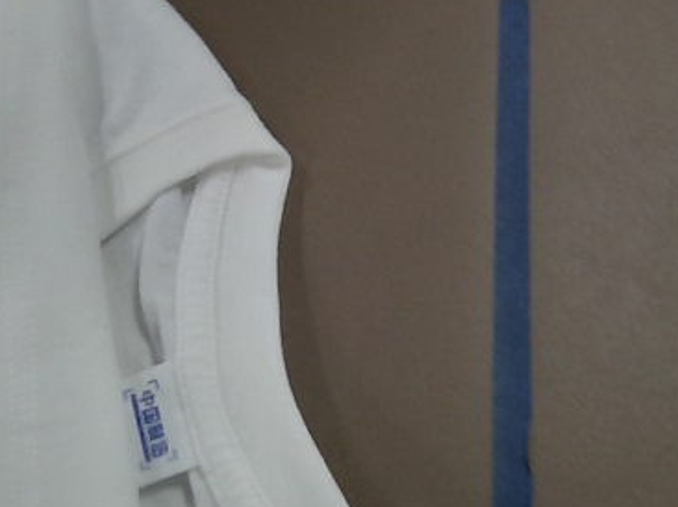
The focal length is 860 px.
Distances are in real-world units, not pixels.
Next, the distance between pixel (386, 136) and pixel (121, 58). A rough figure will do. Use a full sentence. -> Measured in 3D, the distance from pixel (386, 136) to pixel (121, 58) is 87 mm.
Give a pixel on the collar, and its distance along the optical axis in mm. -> (226, 437), 211 mm
